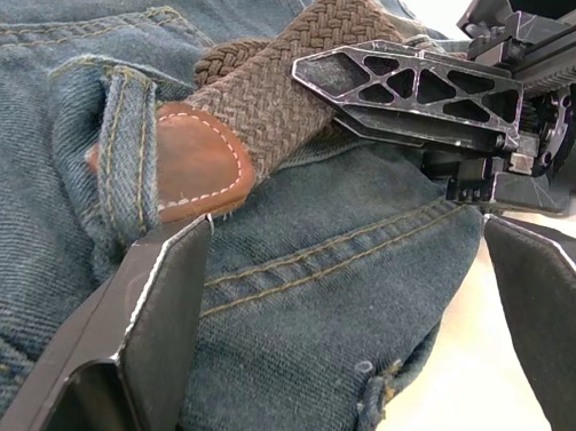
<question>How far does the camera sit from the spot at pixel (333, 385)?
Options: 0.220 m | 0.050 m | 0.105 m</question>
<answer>0.105 m</answer>
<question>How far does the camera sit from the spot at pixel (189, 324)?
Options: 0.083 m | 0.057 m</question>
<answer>0.083 m</answer>
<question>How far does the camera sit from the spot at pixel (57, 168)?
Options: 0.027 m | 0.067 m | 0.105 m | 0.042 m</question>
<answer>0.105 m</answer>
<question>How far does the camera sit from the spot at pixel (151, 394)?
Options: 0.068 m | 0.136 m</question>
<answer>0.068 m</answer>
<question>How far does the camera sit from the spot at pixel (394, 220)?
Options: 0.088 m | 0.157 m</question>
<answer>0.157 m</answer>
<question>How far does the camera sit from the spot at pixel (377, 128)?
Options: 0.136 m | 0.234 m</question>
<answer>0.136 m</answer>
